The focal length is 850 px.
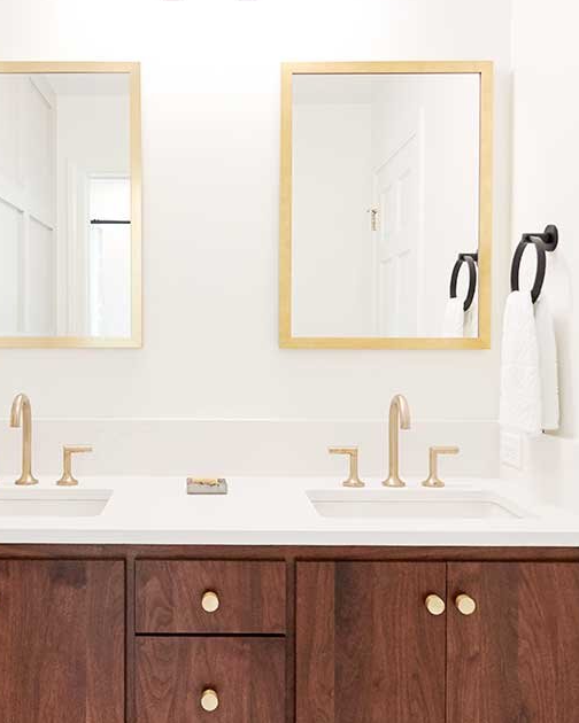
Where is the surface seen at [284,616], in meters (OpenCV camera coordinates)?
(-0.01, 0.51, 1.68)

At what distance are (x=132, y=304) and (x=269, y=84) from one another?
688 mm

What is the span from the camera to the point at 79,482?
83.9 inches

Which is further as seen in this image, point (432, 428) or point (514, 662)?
point (432, 428)

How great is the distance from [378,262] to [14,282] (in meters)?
0.97

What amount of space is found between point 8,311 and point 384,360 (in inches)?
39.9

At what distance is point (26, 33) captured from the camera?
2.22 meters

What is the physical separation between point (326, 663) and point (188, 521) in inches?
15.5

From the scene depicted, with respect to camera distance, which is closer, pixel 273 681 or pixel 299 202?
pixel 273 681

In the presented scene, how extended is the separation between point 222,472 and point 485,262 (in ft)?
2.93

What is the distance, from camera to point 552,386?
198 cm

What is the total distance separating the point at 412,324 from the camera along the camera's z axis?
89.5 inches

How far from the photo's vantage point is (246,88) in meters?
2.27

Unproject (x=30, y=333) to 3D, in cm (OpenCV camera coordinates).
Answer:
(-69, -7, 221)

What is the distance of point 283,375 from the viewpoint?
2284 mm

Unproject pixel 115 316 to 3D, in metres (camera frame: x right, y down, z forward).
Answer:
(-0.47, -0.12, 2.23)

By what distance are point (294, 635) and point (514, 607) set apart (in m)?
0.44

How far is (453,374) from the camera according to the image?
2.30 metres

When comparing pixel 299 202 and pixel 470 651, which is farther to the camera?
pixel 299 202

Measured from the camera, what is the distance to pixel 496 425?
2.30 meters

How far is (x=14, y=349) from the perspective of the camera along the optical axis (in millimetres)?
2213
